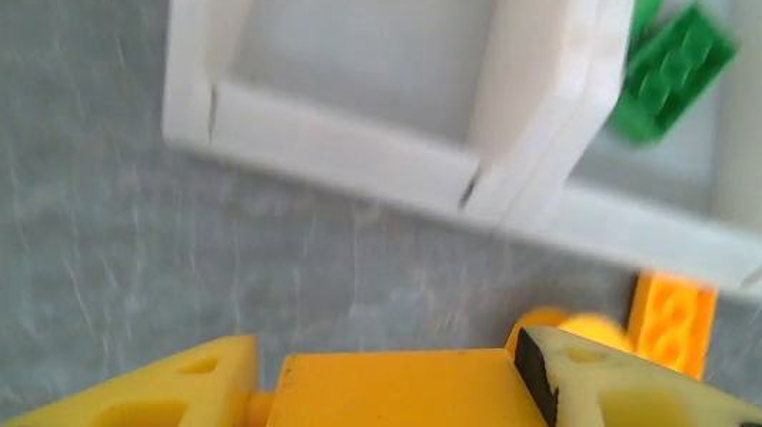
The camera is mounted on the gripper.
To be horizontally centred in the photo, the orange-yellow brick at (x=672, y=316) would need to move left.
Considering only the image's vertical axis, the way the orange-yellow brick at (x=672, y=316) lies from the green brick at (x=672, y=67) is down.
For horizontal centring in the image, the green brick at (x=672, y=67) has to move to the left.
